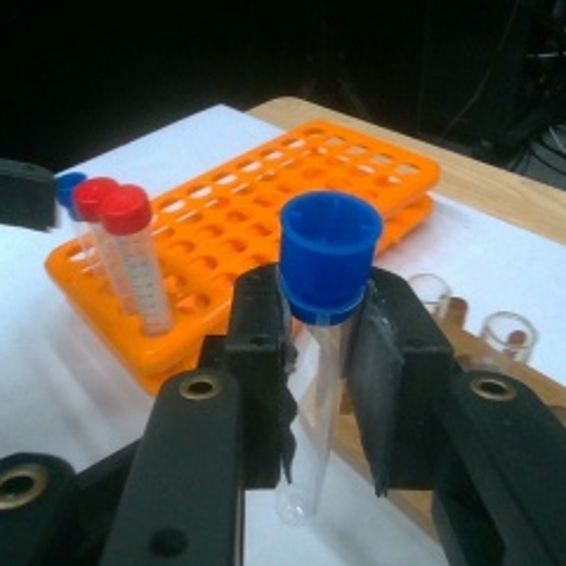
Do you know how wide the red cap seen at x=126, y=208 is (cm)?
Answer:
It's about 2.1 centimetres across.
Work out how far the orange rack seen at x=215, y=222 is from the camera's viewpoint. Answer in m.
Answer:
The depth is 0.321 metres.
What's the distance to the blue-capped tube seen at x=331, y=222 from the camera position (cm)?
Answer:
About 7.2 centimetres.
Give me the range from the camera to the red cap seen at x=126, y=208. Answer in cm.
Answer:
Looks like 20.1 centimetres.
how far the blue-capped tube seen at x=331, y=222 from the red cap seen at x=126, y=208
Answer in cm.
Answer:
Close to 14.5 centimetres.
